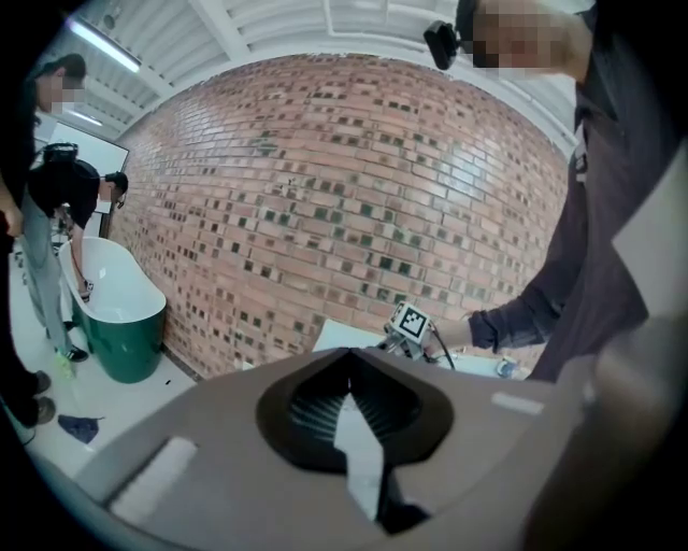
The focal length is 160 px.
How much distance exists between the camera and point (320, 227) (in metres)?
0.640

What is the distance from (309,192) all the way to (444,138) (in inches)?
27.62

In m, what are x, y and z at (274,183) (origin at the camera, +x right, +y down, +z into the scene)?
(-0.320, -0.402, 0.647)

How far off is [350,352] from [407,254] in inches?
23.08

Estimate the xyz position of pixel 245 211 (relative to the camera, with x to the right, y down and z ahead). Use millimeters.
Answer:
(-469, -286, 666)

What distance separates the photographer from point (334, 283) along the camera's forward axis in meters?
0.647

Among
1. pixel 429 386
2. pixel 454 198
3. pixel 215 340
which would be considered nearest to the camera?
pixel 429 386

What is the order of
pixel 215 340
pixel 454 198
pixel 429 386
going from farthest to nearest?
pixel 215 340
pixel 454 198
pixel 429 386

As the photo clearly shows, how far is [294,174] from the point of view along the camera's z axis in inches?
25.10

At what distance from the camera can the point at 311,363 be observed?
0.267ft

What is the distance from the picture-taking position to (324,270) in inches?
25.51

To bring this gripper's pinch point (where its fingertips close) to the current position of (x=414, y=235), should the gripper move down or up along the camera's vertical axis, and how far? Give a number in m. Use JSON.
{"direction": "up", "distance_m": 0.202}

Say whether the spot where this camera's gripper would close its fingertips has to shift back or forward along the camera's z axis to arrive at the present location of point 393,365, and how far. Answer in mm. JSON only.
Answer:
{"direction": "back", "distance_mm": 32}

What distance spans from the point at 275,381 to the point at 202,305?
3.354ft

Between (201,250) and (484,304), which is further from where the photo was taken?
(201,250)

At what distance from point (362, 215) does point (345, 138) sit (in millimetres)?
387

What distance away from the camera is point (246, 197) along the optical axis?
0.663 metres

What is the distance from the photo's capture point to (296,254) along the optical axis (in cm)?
65.4

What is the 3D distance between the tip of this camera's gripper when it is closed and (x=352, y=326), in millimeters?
569

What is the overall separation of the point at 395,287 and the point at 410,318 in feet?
1.025

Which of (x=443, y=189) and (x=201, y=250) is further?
(x=201, y=250)

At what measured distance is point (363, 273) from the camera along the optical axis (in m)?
0.636

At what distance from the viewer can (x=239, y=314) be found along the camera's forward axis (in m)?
0.700

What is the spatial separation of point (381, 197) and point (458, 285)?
0.492 meters

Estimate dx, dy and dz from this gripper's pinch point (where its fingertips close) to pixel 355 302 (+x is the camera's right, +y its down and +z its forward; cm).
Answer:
(3.2, 7.0, 53.5)

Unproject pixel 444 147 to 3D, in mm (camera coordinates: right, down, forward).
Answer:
(462, -581, 577)
